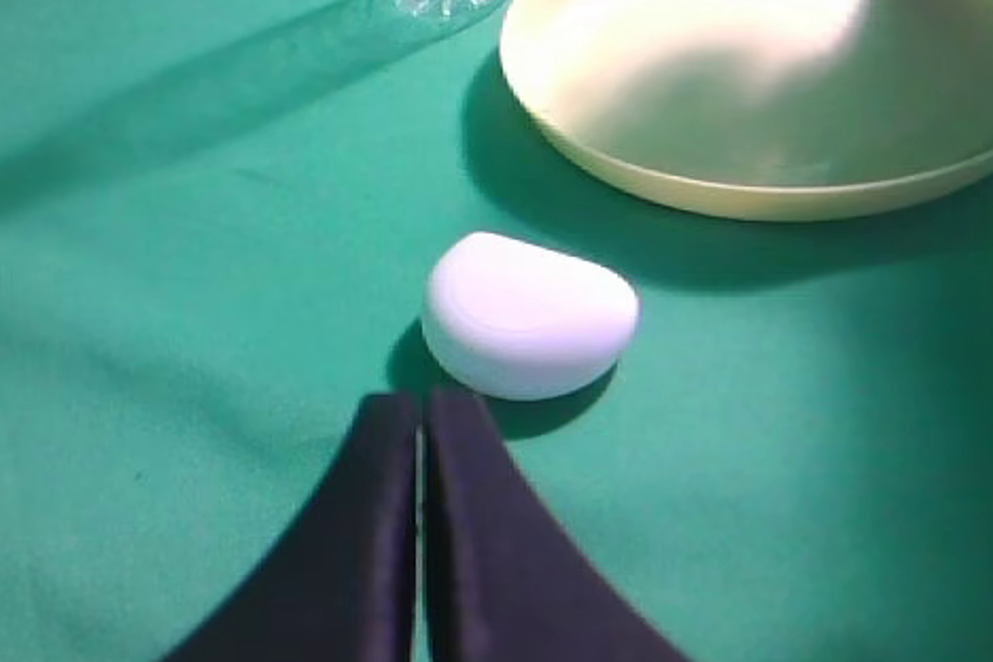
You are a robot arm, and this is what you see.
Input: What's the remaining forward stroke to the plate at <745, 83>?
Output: approximately 25.6 cm
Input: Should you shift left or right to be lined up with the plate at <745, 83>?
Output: right
